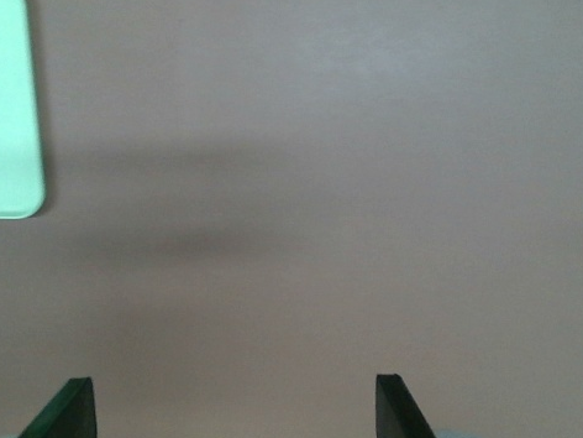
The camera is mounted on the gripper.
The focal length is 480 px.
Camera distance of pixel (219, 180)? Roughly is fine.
54 cm

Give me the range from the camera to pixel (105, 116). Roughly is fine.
52 cm

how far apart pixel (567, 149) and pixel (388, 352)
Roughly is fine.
31 cm

